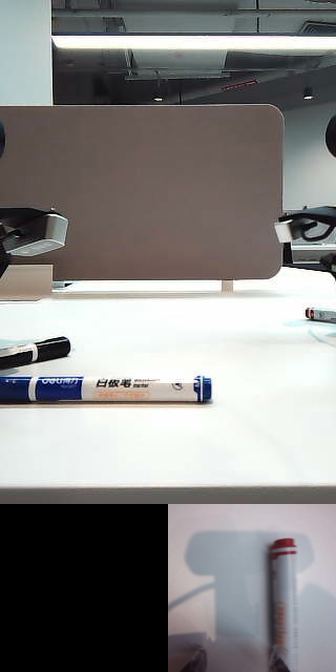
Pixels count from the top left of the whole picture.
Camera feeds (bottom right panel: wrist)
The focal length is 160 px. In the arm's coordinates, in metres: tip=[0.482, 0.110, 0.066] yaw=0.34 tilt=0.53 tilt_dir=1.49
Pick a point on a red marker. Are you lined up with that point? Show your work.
Red marker: pixel (283, 602)
Where the gripper would land: (235, 635)
Offset right in the image ≈ 0.030 m
Offset up in the image ≈ 0.028 m
Image right, in the arm's axes = (cos(yaw), sin(yaw)) = (cos(0.34), sin(0.34)) = (0.943, 0.333)
Image up, in the arm's axes = (-sin(yaw), cos(yaw)) = (-0.333, 0.943)
Move = offset right × image right + offset up × image up = 0.030 × (0.943, 0.333) + 0.028 × (-0.333, 0.943) = (0.019, 0.036) m
New position = tip + move = (0.482, 0.110) + (0.019, 0.036) = (0.501, 0.146) m
Distance to move = √(0.019² + 0.036²) = 0.041 m
Lined up (within 0.02 m)? 0.041 ≥ 0.02, so no
